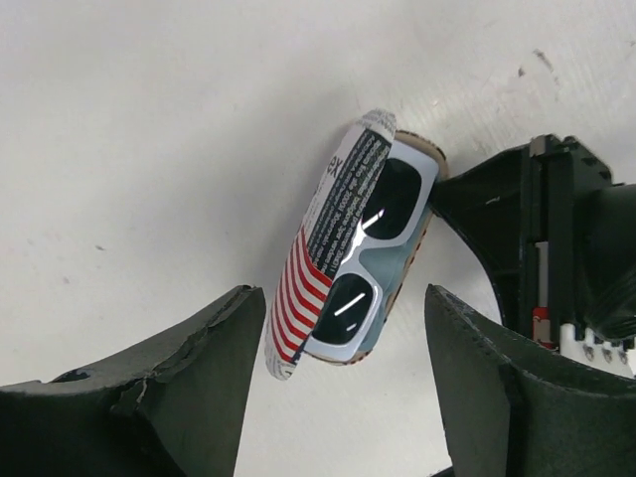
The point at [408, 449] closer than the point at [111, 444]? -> no
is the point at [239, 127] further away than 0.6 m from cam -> no
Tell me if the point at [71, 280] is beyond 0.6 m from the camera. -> no
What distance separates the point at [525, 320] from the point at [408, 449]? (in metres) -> 0.194 m
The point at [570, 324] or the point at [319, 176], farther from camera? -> the point at [319, 176]
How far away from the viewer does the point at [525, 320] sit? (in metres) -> 0.180 m
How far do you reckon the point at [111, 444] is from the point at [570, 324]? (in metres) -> 0.169 m
